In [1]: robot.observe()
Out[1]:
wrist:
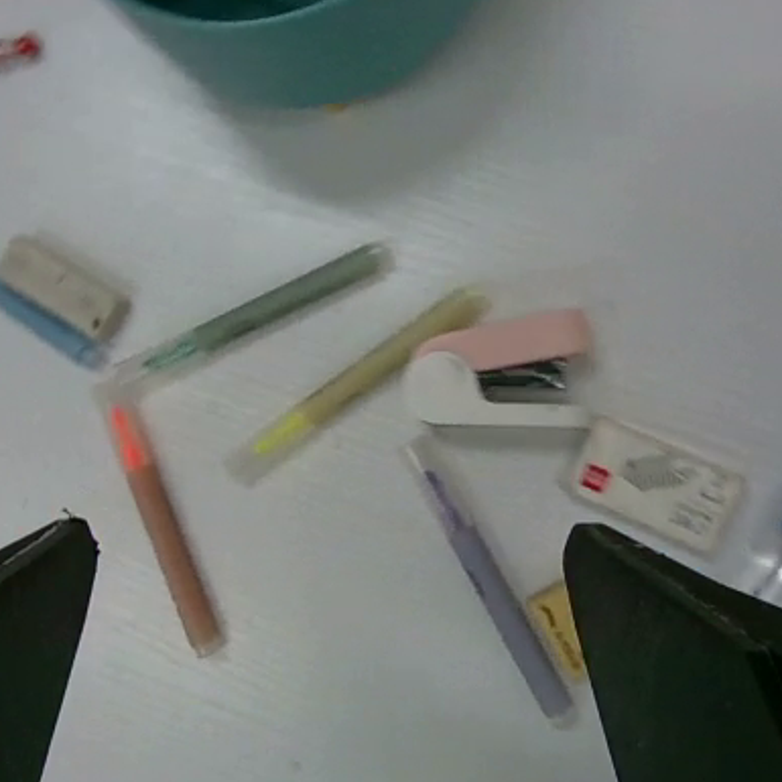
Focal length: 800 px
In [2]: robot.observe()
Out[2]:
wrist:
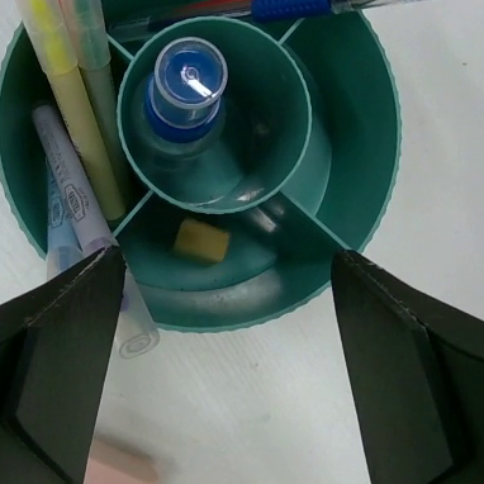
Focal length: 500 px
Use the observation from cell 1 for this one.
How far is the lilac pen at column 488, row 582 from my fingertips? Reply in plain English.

Looks like 16.1 cm.

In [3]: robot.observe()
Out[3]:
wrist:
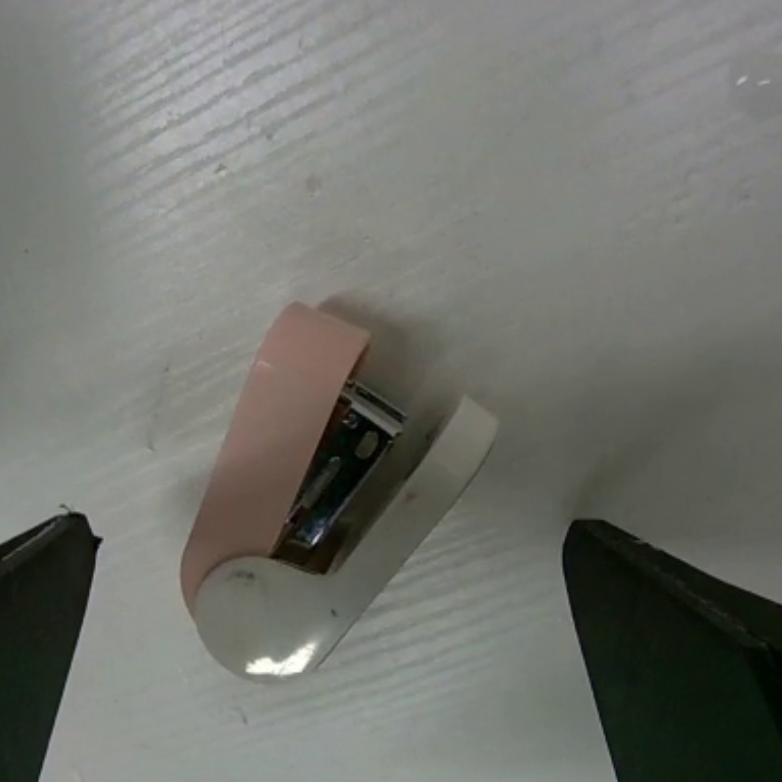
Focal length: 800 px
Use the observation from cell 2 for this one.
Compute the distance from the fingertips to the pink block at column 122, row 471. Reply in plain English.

15.9 cm.

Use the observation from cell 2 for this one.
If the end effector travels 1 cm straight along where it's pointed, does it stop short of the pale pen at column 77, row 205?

yes

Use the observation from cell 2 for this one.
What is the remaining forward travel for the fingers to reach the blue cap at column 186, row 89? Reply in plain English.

2.9 cm more.

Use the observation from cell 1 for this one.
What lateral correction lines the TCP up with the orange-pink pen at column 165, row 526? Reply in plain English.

Around 6.5 cm left.

